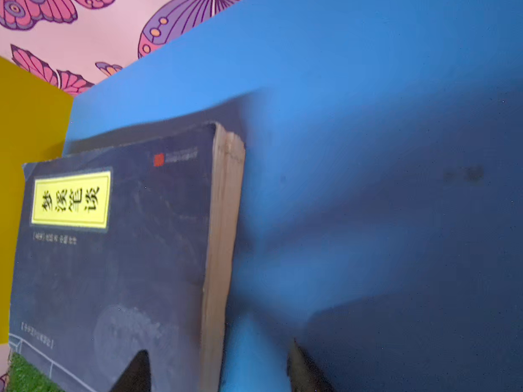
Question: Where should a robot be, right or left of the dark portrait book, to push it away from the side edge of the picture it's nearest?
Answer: left

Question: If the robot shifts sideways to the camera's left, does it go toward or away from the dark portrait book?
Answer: toward

